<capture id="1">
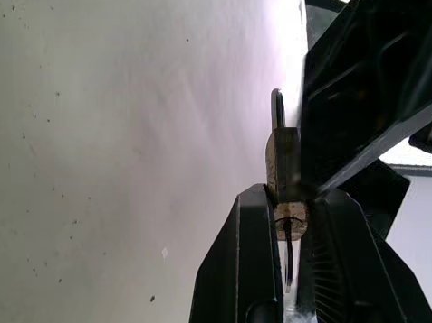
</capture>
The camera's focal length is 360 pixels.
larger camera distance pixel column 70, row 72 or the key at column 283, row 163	Pixel column 70, row 72.
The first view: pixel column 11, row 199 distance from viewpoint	4 in.
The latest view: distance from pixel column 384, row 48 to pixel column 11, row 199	4 in.
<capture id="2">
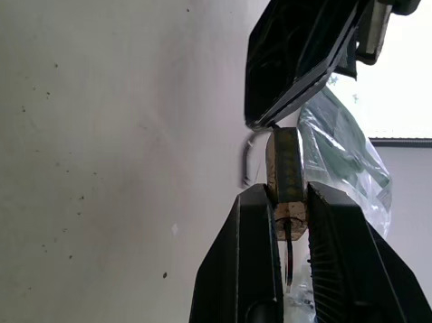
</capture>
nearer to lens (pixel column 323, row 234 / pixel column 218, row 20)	Pixel column 323, row 234.
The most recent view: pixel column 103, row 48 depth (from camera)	6 in.
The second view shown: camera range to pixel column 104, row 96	6 in.
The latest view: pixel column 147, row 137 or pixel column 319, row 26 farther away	Pixel column 147, row 137.
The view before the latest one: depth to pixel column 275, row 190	3 in.
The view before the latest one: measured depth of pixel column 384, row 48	3 in.
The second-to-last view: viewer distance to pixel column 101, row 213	6 in.
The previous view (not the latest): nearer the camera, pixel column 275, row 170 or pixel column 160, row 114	Pixel column 275, row 170.
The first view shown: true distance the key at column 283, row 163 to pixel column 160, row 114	5 in.
